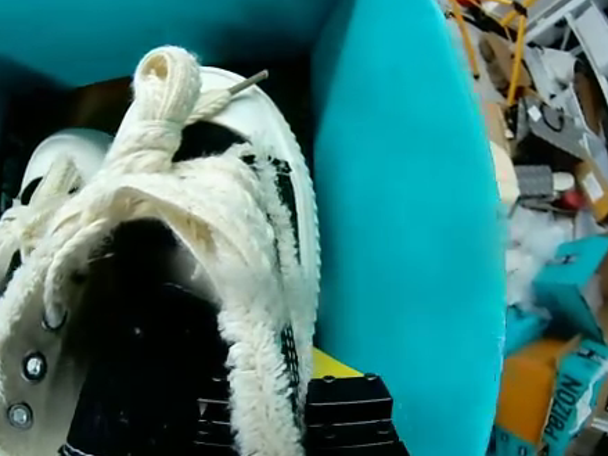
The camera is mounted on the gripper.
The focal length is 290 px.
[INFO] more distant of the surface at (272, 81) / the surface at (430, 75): The surface at (272, 81)
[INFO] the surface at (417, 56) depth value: 9 cm
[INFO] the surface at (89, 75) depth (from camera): 17 cm
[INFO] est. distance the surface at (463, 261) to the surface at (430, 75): 6 cm
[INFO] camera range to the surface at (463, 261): 8 cm
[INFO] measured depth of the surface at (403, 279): 11 cm
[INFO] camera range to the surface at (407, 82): 10 cm
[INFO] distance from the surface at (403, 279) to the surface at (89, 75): 27 cm
